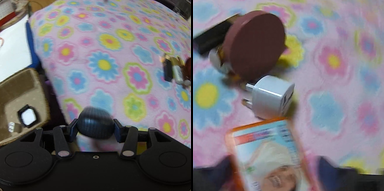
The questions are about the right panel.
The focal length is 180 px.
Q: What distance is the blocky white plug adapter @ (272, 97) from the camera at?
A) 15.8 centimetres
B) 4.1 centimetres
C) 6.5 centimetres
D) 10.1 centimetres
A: A
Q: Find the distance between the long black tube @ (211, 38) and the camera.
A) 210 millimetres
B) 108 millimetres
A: A
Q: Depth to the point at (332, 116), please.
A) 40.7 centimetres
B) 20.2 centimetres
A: B
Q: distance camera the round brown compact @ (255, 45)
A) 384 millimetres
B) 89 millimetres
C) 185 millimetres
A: C
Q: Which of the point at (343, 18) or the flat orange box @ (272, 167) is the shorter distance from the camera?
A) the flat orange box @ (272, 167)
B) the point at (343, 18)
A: A
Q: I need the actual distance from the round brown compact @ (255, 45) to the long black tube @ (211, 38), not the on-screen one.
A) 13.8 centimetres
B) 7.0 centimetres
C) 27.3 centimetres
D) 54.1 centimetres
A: B
